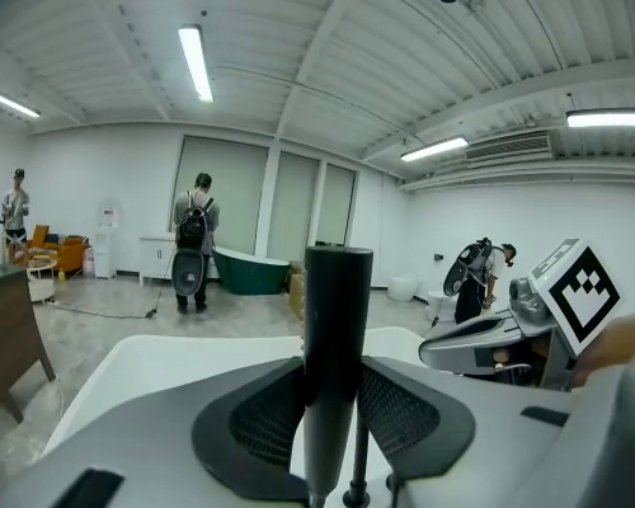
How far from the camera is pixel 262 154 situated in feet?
10.45

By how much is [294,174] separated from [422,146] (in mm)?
2214

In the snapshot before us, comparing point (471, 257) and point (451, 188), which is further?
point (451, 188)

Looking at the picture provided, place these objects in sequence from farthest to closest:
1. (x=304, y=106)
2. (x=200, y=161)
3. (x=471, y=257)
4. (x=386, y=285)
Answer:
(x=386, y=285) → (x=200, y=161) → (x=304, y=106) → (x=471, y=257)

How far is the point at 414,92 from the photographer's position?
1.65 metres

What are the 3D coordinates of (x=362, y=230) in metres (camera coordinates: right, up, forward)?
(0.929, 0.491, 3.886)

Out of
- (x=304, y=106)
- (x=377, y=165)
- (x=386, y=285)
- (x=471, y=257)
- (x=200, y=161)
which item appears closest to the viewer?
(x=471, y=257)

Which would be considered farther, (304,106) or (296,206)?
(296,206)

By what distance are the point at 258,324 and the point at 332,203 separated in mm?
2655

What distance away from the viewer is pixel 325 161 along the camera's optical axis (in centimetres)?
348.6

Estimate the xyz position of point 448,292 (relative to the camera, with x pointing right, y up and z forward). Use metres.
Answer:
(1.570, -0.458, 1.983)

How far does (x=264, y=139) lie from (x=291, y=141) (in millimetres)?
481

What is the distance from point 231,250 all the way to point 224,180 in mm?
1220

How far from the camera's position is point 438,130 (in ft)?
7.04

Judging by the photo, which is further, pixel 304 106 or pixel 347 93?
pixel 304 106

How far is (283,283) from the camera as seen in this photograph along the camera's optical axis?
3.26 m

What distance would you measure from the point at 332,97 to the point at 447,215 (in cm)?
289.6

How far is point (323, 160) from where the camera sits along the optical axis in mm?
3464

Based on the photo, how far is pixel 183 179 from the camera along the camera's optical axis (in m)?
2.81

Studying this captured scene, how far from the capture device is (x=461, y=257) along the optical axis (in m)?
1.97

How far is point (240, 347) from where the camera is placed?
74.7 centimetres

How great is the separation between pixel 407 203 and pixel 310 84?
3.23 meters

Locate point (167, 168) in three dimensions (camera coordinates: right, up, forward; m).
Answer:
(-2.519, 1.446, 2.625)
